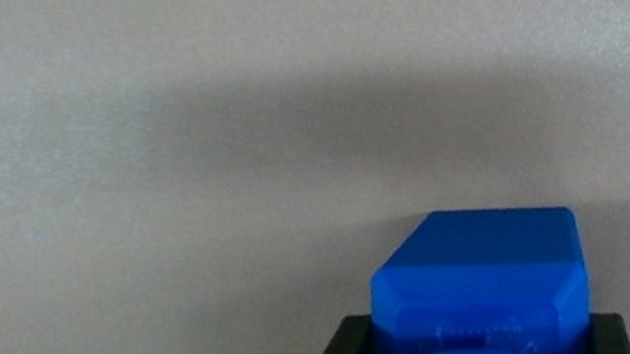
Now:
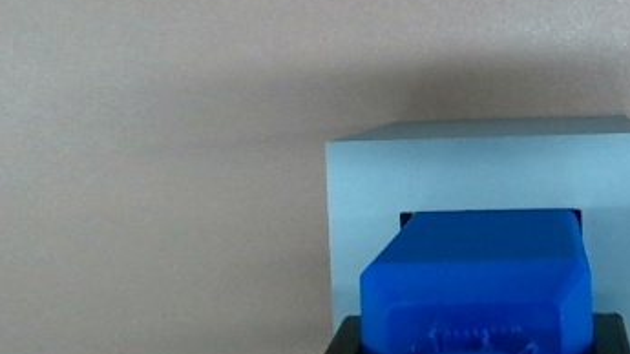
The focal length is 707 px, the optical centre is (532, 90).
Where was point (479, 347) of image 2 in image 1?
moved
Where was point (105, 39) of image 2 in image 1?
[594, 57]
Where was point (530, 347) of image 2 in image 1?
moved
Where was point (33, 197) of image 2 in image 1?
hidden
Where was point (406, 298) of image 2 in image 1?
moved
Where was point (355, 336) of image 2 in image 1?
on the gripper
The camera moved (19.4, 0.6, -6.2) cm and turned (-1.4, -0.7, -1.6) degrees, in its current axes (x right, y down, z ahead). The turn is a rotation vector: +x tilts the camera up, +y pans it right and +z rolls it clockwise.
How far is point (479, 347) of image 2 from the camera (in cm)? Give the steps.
Same point in image 1: it moved, so can't triangulate
Depth ≈ 13.7 cm
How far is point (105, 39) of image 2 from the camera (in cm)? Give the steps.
Same point in image 1: (594, 57)
Lens distortion: small
Without the rotation = (594, 57) rotated by (1.4, 0.7, 1.6) degrees = (604, 41)
Parallax in x = 604 - 105 = 499 px
Pixels from centre = 604 - 532 = 72 px
Depth = (focal length · move right - pixels from centre · move ahead) / parallax = (707 · 19.4 - 72 · (-6.2)) / 499 = (13715.8 - (-446.4)) / 499 = 14162.2 / 499 = 28.4 cm
